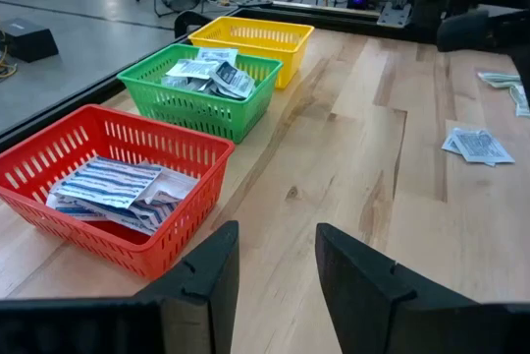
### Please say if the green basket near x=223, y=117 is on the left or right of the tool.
left

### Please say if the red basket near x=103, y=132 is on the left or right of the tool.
left

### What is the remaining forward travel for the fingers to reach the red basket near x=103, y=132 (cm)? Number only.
19.4

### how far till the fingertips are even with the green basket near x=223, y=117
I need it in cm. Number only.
22.0

